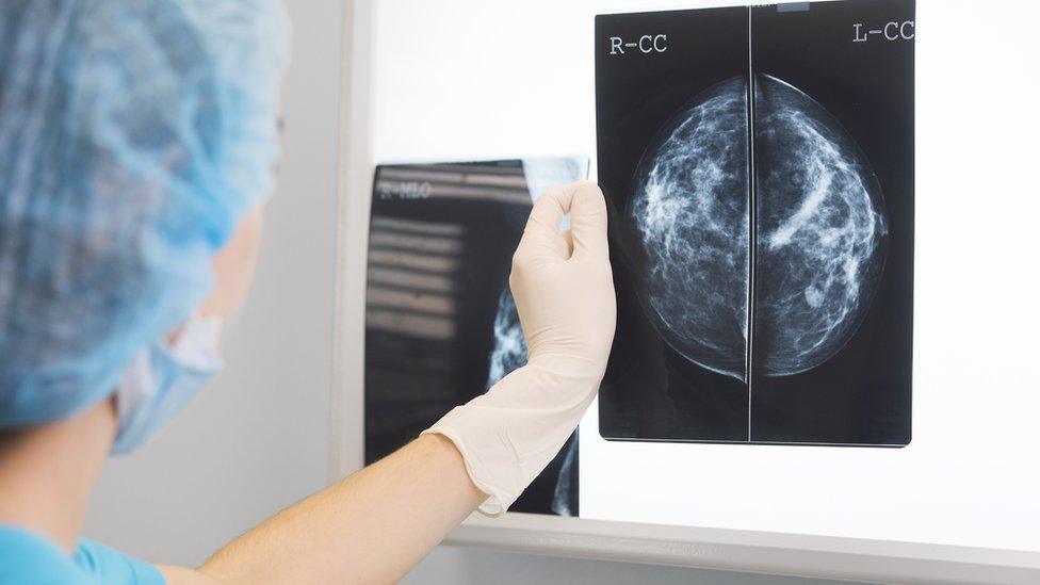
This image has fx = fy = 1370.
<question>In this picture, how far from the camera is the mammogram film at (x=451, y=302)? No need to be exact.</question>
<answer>~99cm</answer>
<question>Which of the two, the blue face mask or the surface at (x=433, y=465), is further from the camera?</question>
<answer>the surface at (x=433, y=465)</answer>
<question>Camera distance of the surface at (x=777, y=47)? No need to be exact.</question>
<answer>~93cm</answer>
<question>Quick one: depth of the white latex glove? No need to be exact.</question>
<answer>~93cm</answer>
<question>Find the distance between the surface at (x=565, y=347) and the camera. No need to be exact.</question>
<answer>~93cm</answer>
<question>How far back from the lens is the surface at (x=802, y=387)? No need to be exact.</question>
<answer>~93cm</answer>
